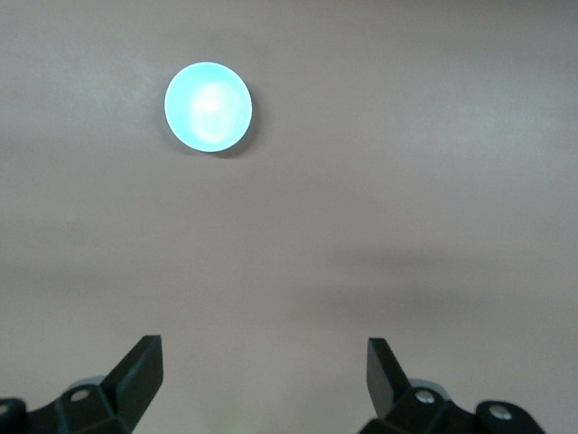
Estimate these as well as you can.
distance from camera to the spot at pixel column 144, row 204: 0.54 meters.
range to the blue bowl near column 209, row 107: 0.52 meters.
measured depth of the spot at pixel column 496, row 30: 0.53 meters.
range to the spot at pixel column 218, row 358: 0.59 meters.
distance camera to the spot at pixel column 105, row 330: 0.57 meters.
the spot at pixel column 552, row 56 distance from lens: 0.54 meters.
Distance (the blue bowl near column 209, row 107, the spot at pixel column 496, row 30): 0.45 meters.
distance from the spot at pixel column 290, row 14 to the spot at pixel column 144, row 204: 0.36 meters.
